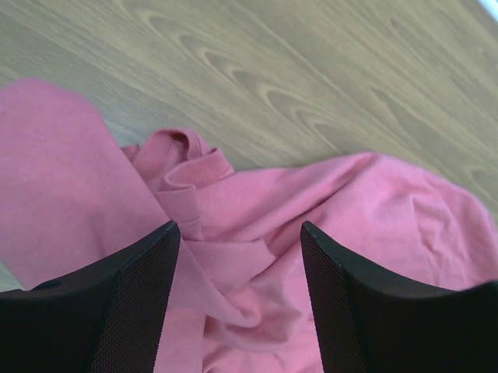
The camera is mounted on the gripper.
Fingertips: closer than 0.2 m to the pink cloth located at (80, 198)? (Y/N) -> Y
